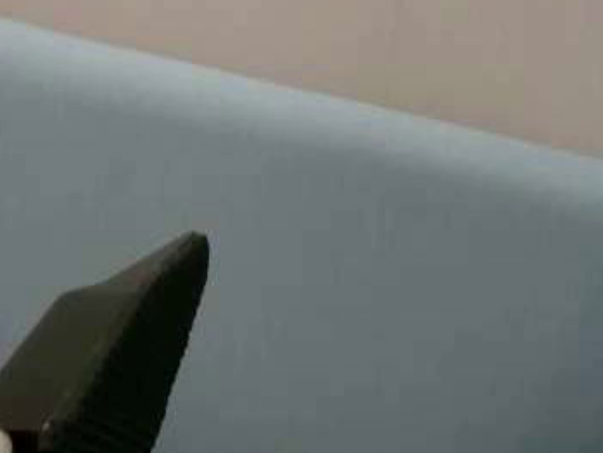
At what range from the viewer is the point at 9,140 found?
347 millimetres

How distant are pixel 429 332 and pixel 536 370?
0.245 ft

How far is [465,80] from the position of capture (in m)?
0.439

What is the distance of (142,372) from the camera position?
9.4cm

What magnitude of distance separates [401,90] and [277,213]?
0.521ft

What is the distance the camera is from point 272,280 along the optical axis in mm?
349

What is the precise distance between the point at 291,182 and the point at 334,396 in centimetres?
11.4

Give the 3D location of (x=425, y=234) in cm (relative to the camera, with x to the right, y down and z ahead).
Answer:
(7.6, 0.4, 33.4)

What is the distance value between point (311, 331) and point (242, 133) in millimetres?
101

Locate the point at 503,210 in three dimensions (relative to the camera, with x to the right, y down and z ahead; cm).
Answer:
(12.4, -0.8, 32.9)

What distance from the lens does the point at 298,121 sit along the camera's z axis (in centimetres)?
33.5

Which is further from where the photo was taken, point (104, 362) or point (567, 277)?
point (567, 277)

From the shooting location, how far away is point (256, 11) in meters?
0.445

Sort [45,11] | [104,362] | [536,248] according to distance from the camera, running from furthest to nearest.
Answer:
[45,11], [536,248], [104,362]

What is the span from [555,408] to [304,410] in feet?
0.557

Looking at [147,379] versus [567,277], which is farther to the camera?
[567,277]

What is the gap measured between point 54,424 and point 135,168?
11.03 inches

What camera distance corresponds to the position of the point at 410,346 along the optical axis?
349 millimetres

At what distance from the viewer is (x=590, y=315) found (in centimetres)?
33.4

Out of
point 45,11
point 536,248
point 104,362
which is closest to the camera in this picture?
point 104,362

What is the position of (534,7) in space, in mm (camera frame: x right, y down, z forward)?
(184, -130, 424)

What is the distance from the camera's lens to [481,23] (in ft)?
1.411

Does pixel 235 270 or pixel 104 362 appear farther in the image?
pixel 235 270
